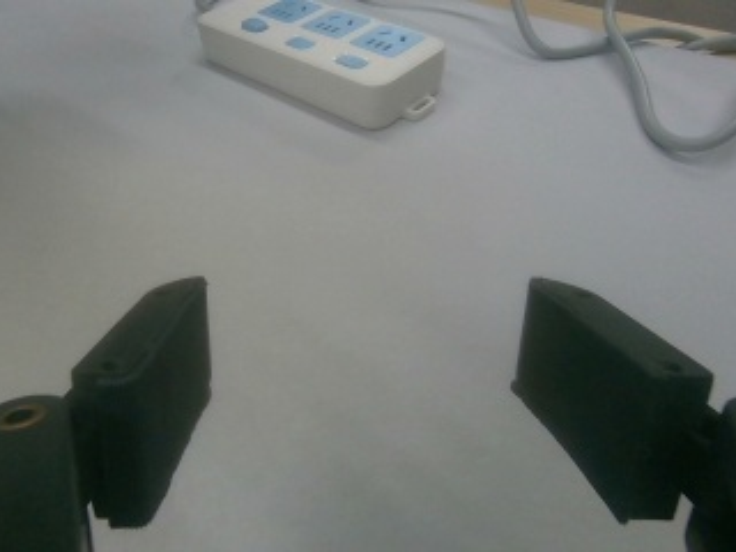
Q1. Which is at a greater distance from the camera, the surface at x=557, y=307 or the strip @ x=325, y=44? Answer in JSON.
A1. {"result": "strip @ x=325, y=44"}

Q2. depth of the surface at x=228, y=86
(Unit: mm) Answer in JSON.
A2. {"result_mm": 323}

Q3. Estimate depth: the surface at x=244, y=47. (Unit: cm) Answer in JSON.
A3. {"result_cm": 31.6}

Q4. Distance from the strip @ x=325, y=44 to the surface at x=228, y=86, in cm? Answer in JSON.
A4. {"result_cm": 7.3}

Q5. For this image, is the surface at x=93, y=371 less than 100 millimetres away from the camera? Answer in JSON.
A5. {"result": true}

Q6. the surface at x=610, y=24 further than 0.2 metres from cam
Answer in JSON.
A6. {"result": true}

